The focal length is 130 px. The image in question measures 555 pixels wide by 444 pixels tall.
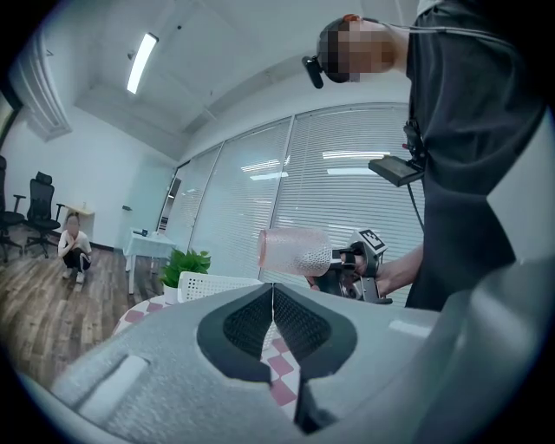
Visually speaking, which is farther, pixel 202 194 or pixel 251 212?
pixel 202 194

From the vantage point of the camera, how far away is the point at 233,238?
1.081 metres

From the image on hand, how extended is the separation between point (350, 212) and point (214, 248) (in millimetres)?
1163

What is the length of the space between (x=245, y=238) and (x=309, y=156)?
0.814m

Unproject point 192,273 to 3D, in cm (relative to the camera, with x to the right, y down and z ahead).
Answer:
(-33.6, 22.0, 46.3)

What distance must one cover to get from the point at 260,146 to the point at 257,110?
2.787ft

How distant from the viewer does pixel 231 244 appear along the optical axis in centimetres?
107.1

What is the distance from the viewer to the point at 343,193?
2.440ft

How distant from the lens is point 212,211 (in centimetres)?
134.6

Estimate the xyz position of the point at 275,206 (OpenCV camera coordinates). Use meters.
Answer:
(0.007, -0.098, 0.956)

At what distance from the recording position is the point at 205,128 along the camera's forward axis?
245.5 centimetres

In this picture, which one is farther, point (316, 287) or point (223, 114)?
point (223, 114)

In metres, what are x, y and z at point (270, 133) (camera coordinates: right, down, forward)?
(-0.036, -0.936, 1.255)

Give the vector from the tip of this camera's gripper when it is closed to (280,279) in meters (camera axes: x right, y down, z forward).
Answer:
(0.032, 0.333, 0.691)

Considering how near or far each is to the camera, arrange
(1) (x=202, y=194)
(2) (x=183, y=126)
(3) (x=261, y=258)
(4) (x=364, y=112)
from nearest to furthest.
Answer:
(3) (x=261, y=258)
(4) (x=364, y=112)
(1) (x=202, y=194)
(2) (x=183, y=126)

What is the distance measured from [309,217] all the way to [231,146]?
1.439 meters

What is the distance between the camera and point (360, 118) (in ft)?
2.592

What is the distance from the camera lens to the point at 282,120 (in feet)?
3.981

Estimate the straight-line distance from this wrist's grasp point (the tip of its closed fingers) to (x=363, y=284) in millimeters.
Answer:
162

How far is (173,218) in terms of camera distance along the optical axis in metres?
1.937

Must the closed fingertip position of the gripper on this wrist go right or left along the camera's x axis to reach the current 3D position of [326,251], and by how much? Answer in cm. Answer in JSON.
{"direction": "right", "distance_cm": 7.4}

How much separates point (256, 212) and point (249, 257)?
0.354 m

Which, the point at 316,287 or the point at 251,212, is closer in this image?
the point at 316,287

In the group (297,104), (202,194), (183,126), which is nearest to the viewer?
(297,104)

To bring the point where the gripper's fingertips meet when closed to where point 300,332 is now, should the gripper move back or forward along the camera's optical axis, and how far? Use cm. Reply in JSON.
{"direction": "back", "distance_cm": 3.4}

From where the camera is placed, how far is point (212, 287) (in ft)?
1.647

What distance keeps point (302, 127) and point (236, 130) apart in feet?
3.465
